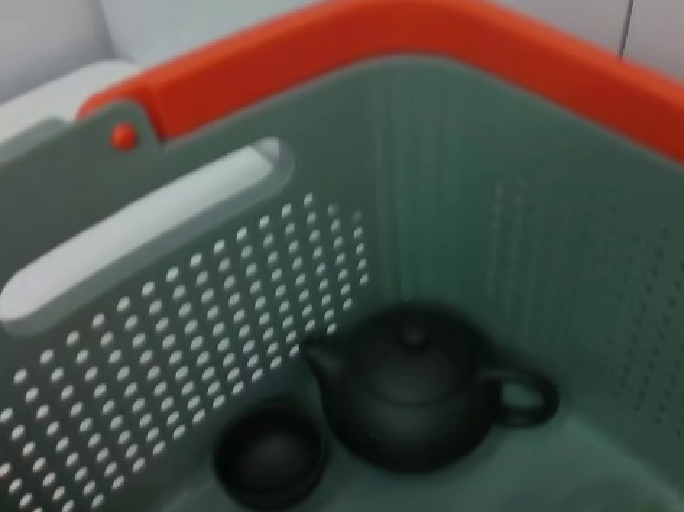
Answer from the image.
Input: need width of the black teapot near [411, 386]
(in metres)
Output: A gripper closing on the black teapot near [411, 386] needs an opening of about 0.080 m.
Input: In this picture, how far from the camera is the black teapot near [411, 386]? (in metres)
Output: The distance from the camera to the black teapot near [411, 386] comes out to 0.371 m.
